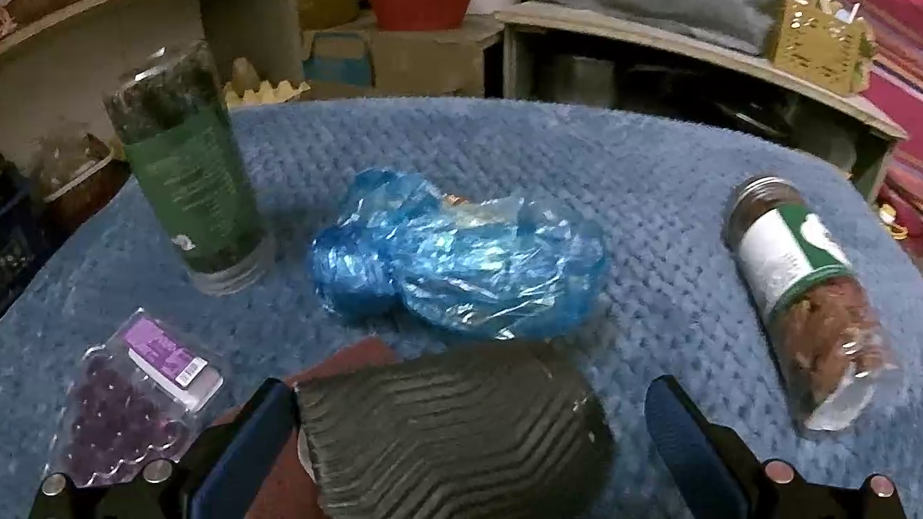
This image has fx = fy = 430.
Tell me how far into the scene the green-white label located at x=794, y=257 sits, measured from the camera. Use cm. 16.6 cm
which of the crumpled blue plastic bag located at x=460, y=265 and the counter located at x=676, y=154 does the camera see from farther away the counter
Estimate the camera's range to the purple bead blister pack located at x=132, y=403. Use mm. 146 mm
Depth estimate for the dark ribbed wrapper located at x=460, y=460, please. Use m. 0.095 m
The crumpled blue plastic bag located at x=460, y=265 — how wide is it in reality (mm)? 53 mm
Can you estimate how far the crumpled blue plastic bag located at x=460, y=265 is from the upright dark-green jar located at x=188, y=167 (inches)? 5.2 in
